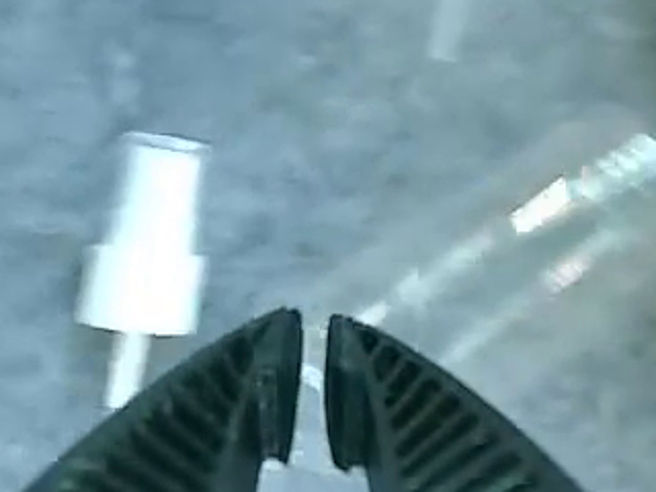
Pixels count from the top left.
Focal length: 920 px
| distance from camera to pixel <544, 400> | 21.7 cm. |
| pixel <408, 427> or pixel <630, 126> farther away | Pixel <630, 126>. |
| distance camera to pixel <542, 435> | 21.7 cm. |
